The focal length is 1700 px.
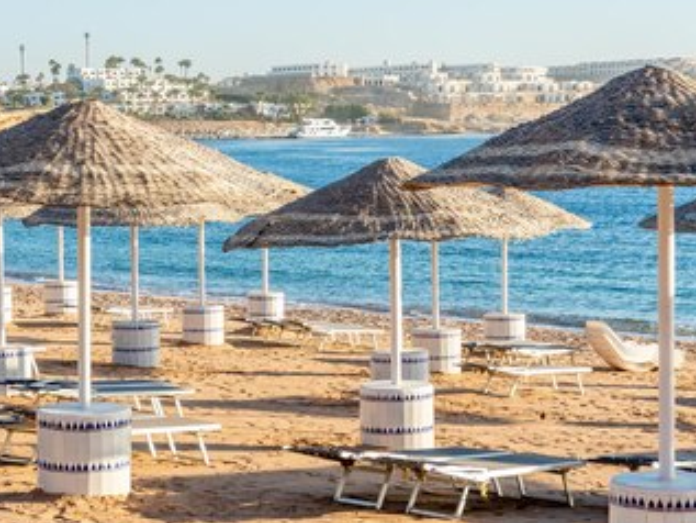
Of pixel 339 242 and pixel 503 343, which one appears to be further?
pixel 503 343

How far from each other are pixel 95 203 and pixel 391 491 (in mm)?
2655

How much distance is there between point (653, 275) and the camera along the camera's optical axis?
44963 mm

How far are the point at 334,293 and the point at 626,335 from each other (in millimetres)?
14192

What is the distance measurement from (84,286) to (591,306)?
26883mm

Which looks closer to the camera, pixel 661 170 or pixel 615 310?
pixel 661 170

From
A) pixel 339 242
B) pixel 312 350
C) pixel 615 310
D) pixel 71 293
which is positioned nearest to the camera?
pixel 339 242

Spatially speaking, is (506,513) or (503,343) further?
(503,343)

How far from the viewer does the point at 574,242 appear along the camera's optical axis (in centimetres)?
5865

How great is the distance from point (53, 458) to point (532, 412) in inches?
228

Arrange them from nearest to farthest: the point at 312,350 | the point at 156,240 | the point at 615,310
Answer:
the point at 312,350
the point at 615,310
the point at 156,240

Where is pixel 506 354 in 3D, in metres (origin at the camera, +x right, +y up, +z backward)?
(1.69, -1.00, -18.30)

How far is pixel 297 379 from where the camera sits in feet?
57.5

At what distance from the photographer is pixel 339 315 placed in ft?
96.3

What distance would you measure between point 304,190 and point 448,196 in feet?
6.05

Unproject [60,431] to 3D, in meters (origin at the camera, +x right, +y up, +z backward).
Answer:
(-1.76, -1.04, -10.39)

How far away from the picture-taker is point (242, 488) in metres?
11.0

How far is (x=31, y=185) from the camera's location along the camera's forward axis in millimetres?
10156

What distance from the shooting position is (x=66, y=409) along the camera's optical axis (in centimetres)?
1055

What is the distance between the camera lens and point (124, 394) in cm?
1286

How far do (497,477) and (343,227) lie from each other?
3119 mm

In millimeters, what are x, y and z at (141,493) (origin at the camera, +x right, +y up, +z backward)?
(-1290, -1447, -10664)

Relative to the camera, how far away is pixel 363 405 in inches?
489
